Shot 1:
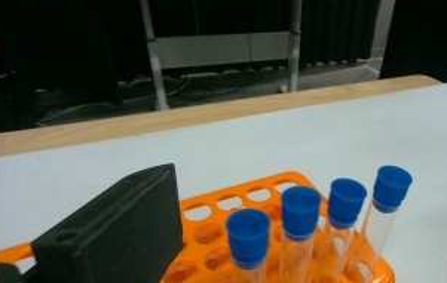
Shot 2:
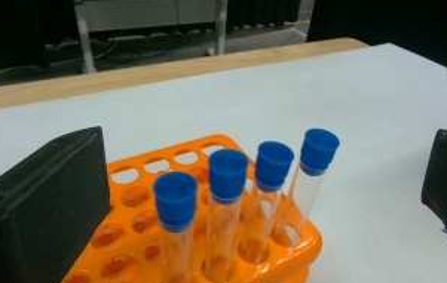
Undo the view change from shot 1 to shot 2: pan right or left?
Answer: left
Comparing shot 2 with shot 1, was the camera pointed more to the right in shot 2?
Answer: yes
